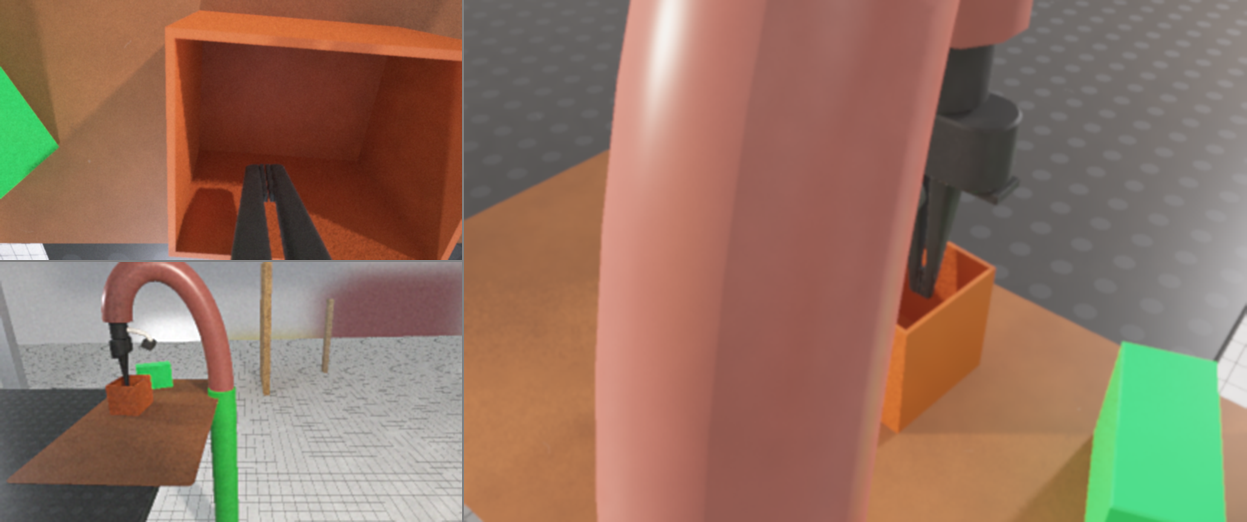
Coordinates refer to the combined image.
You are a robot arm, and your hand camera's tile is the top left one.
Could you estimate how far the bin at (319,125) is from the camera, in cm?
17.8 centimeters
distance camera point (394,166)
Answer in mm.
147 millimeters
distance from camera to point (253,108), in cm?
17.4 centimeters
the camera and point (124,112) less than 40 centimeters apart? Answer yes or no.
yes
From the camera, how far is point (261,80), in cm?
16.7 centimeters
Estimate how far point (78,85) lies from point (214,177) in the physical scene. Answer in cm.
9.5 centimeters
